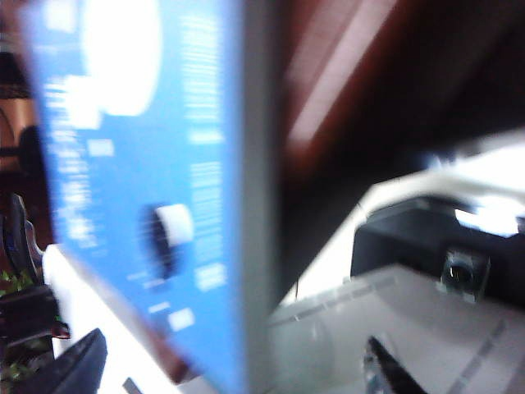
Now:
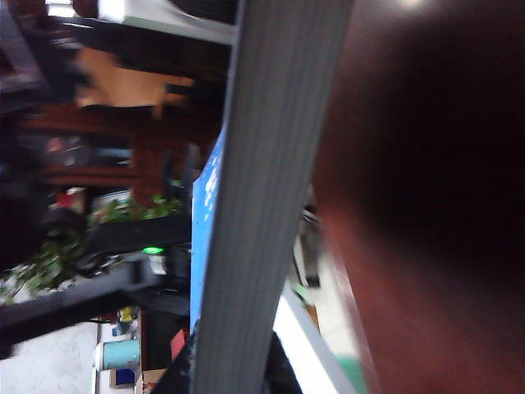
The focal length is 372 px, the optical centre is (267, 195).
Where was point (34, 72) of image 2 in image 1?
out of view
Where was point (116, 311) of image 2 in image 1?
out of view
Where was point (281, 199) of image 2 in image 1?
moved
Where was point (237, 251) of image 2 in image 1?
moved
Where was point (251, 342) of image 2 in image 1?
moved
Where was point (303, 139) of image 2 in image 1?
moved
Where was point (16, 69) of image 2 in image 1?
out of view
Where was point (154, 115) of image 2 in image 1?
out of view
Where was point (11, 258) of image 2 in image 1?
out of view
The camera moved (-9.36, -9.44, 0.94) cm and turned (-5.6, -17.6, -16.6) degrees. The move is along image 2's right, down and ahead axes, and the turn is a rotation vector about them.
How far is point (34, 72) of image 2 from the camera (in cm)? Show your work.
Match in image 1: out of view, so can't triangulate
Depth by eye ≈ 26.4 cm
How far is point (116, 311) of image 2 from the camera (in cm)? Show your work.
Match in image 1: out of view, so can't triangulate
Depth by eye ≈ 51.6 cm
